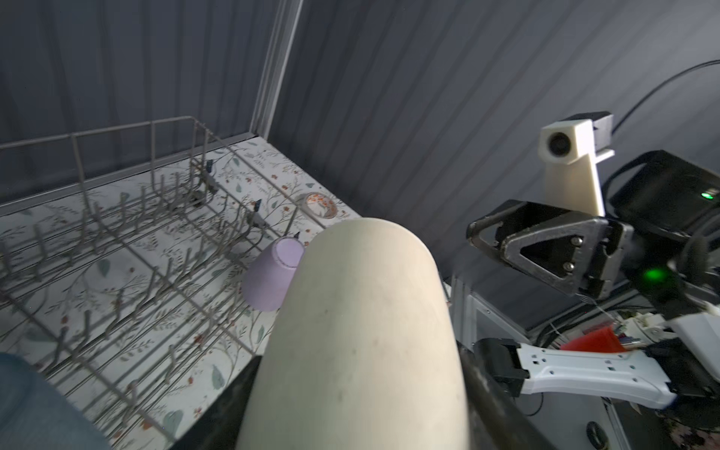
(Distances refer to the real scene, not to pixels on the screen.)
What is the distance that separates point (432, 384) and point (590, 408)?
958mm

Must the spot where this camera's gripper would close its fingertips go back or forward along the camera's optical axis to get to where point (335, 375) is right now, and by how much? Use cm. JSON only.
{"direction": "back", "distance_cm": 3.5}

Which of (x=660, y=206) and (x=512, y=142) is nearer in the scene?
(x=660, y=206)

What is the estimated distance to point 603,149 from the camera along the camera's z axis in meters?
0.22

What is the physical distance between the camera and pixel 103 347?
309 millimetres

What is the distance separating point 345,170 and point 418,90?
0.922 feet

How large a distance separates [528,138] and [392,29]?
0.37 meters

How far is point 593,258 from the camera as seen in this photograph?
8.54 inches

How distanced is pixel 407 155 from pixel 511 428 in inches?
25.22

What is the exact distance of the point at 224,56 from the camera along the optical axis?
21.48 inches

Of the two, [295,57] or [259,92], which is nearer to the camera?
[295,57]

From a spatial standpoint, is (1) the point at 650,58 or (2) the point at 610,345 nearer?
(1) the point at 650,58

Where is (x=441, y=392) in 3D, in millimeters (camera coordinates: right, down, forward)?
(20, 39, 63)

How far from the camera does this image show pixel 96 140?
42.9cm

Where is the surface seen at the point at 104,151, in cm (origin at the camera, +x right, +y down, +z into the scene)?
(-45.6, -12.4, 44.9)

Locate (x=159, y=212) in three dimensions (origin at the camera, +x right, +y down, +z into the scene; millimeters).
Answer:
(-359, -22, 450)

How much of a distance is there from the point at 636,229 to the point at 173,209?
655mm

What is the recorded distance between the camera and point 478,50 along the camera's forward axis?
509 mm

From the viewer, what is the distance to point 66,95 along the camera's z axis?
36.1 centimetres

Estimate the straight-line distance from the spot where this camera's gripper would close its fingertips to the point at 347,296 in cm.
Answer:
3.5

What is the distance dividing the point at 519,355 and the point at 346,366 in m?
0.49

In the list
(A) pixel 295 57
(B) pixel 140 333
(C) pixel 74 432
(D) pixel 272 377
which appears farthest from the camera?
(A) pixel 295 57

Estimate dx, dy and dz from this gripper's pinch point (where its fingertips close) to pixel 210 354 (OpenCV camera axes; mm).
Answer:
(-212, 120, 264)

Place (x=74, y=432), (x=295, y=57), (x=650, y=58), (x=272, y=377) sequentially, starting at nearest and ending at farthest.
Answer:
(x=272, y=377)
(x=74, y=432)
(x=650, y=58)
(x=295, y=57)

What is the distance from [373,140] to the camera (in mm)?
674

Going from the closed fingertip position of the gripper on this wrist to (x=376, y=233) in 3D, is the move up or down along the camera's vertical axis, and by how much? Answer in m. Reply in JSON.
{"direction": "up", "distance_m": 0.048}

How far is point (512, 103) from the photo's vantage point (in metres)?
0.53
